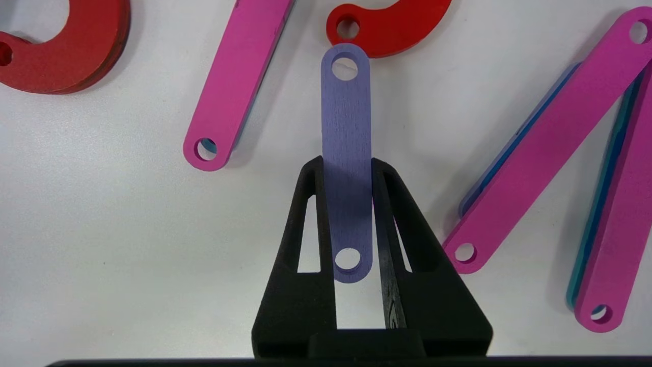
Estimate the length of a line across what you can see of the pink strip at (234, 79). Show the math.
Real size: about 2.1 cm
Endpoints: (210, 70), (258, 89)
Size in pixels = sqrt((258 - 210)^2 + (89 - 70)^2) = 52 px
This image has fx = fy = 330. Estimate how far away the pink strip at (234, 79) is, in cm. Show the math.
Distance from the camera = focal length * real size / size in pixels = 330 * 2.1 / 52 = 13.3 cm
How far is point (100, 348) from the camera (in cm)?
16.1
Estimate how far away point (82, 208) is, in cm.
15.2
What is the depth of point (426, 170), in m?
0.152
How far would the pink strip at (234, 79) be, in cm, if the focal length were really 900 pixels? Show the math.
Distance from the camera = focal length * real size / size in pixels = 900 * 2.1 / 52 = 36.3 cm
